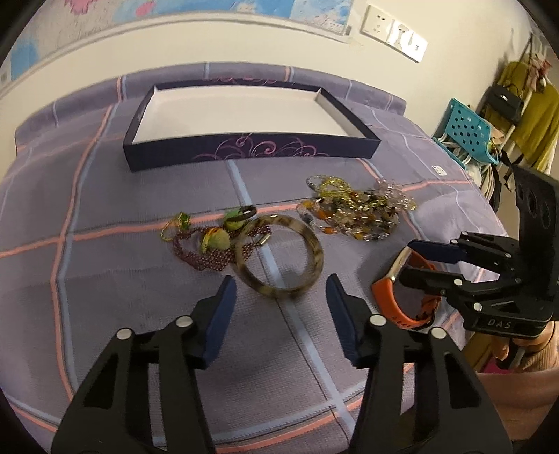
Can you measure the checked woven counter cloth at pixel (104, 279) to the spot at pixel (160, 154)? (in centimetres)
I get 11.9 cm.
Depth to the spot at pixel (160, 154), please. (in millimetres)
It's about 167 mm away.
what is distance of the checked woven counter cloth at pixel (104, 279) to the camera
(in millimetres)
Approximately 106 mm.
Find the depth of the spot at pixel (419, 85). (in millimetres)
Estimated at 487 mm.
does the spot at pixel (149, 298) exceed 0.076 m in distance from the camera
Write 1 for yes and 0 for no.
1
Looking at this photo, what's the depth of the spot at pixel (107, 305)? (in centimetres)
Close to 9.7 cm.
